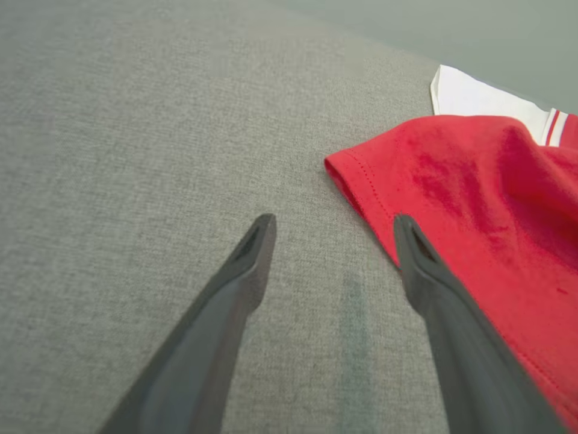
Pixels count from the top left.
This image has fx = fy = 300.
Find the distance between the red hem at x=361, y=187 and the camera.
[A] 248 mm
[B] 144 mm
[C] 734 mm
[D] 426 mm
B
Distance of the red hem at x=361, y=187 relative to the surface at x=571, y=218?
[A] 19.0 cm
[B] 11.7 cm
B
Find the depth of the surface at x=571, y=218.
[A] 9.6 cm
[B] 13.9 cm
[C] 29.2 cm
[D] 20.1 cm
B
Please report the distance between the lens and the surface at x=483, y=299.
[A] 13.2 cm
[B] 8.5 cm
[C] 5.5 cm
A
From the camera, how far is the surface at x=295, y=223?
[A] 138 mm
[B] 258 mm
A
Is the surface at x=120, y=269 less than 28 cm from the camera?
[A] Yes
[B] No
A
